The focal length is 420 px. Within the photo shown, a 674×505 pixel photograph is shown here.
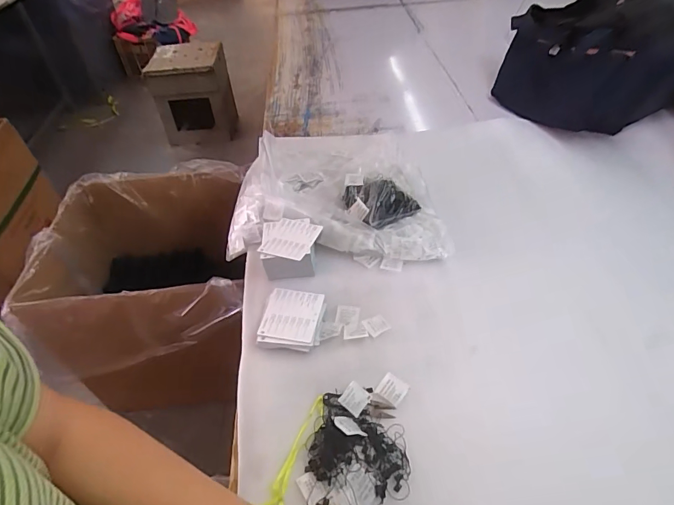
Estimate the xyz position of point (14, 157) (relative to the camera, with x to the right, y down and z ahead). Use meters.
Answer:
(-1.346, -0.398, 1.729)

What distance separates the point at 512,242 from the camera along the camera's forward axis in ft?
3.544

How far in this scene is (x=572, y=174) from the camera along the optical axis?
1.074 metres

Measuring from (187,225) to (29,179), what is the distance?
83.5cm

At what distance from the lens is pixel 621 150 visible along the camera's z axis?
1.057 m

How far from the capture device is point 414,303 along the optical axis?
29.37 inches

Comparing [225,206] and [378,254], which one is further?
[225,206]

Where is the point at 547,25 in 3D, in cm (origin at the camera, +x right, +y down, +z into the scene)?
(57.5, -62.1, 117.3)

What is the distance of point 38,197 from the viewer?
172.9 cm

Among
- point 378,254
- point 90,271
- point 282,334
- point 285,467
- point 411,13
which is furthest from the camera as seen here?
point 411,13

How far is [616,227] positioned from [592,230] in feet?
0.161

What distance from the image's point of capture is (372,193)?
2.798ft

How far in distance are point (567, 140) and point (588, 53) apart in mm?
208

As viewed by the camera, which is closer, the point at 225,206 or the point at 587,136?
the point at 587,136

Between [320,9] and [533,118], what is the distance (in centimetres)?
133.6

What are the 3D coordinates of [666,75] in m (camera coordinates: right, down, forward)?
(0.717, -0.386, 0.942)

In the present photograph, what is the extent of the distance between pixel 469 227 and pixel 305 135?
524 millimetres

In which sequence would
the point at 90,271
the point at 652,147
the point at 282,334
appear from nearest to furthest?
the point at 282,334 < the point at 652,147 < the point at 90,271

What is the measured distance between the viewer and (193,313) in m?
1.063

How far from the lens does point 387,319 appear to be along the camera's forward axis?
71.8 centimetres

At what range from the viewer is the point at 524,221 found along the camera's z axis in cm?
108.7

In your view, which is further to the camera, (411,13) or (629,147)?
(411,13)

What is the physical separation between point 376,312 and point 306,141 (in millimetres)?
629
